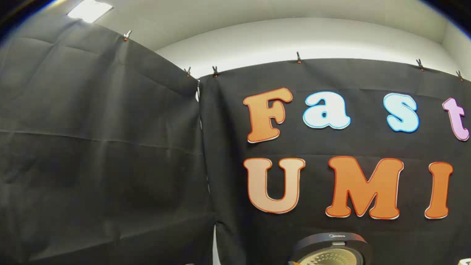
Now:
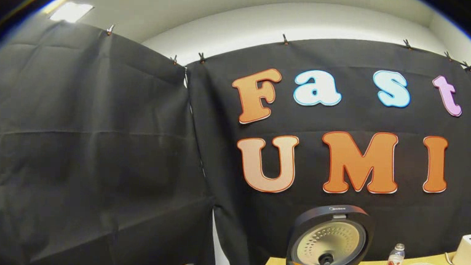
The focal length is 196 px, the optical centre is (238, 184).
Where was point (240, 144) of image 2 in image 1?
[246, 163]
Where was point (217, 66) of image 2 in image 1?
[229, 82]
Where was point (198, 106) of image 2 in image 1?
[209, 121]
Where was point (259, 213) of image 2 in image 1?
[260, 232]
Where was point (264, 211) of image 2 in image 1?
[265, 231]
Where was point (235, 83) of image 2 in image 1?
[246, 101]
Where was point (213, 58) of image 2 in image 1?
[226, 73]
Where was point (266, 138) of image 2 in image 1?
[273, 159]
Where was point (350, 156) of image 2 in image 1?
[355, 181]
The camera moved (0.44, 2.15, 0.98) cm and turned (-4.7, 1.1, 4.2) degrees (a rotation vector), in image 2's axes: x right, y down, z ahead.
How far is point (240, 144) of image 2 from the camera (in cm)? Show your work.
Same point in image 1: (246, 163)
Lens distortion: too large to triangulate
Depth ~ 102.8 cm
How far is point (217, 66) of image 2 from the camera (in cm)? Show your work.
Same point in image 1: (229, 82)
Lens distortion: too large to triangulate
Depth ~ 102.7 cm
